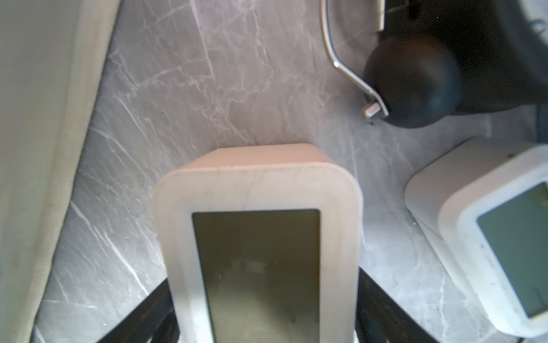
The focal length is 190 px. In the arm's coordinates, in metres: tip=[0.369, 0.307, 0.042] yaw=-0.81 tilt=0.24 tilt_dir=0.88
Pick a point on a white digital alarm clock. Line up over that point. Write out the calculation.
White digital alarm clock: at (476, 198)
Where the gripper would land: (271, 243)
Gap right in the image ~ 0.085 m
Gap up in the image ~ 0.042 m
Image right, in the arm's axes = (cos(yaw), sin(yaw)) = (cos(-0.81), sin(-0.81)) = (0.689, -0.724)
Image up, in the arm's axes = (-sin(yaw), cos(yaw)) = (0.724, 0.689)
Move = gap right * image right + gap up * image up = 0.085 * (0.689, -0.724) + 0.042 * (0.724, 0.689) = (0.089, -0.033) m
Target = tip + move = (0.369, 0.307) + (0.089, -0.033) = (0.458, 0.274) m
Length of the move = sqrt(0.089**2 + (-0.033)**2) = 0.095 m
Lined up to begin with (within 0.02 m)? 0.095 >= 0.02, so no
